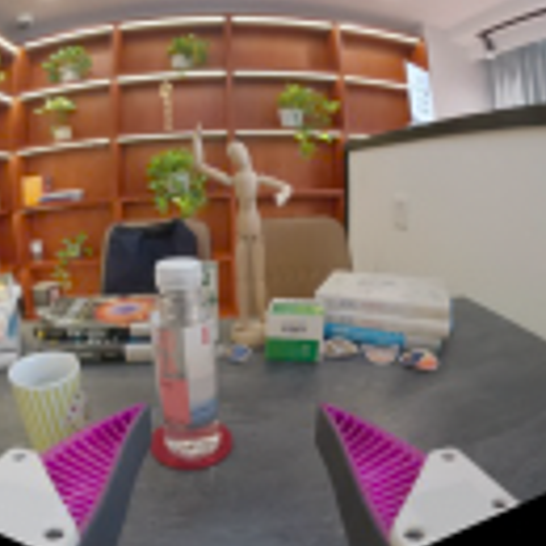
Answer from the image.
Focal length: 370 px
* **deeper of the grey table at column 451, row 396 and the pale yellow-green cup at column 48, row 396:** the grey table
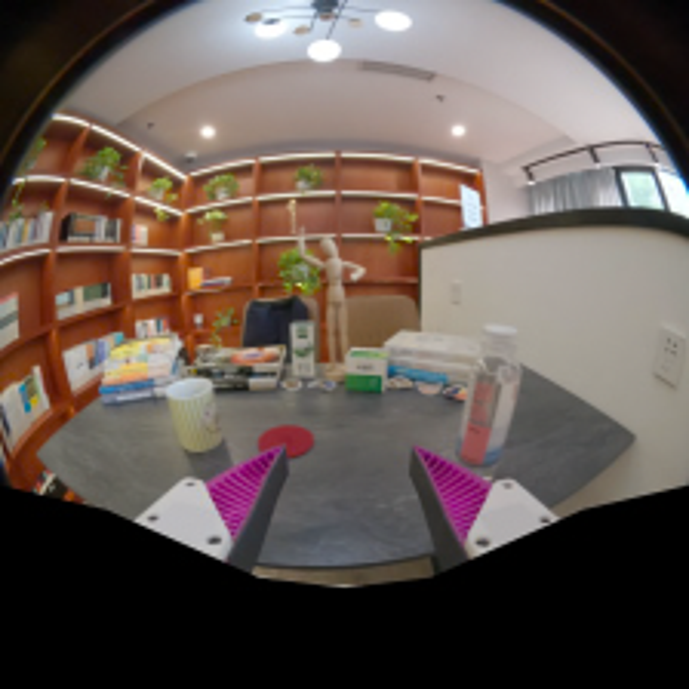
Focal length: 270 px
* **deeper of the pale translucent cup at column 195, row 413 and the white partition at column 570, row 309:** the white partition
